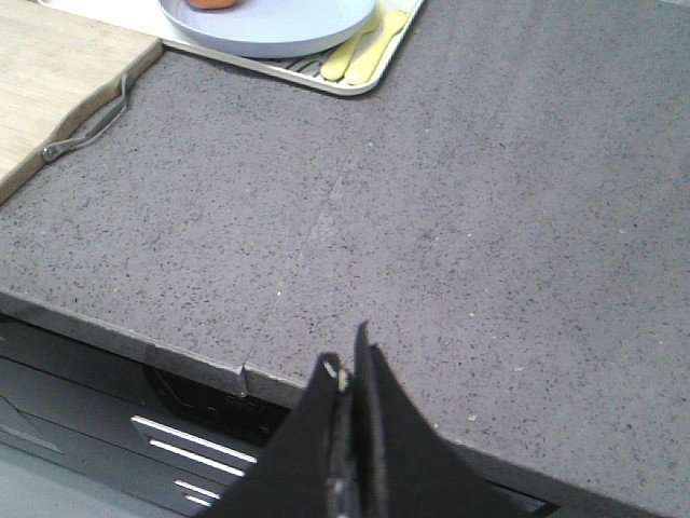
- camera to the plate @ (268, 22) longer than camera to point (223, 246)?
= yes
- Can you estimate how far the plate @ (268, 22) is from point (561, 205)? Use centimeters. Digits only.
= 35.3
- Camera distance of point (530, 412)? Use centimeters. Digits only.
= 32.1
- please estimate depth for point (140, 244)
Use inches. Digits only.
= 15.0
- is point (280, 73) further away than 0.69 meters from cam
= no
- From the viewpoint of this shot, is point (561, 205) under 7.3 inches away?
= no
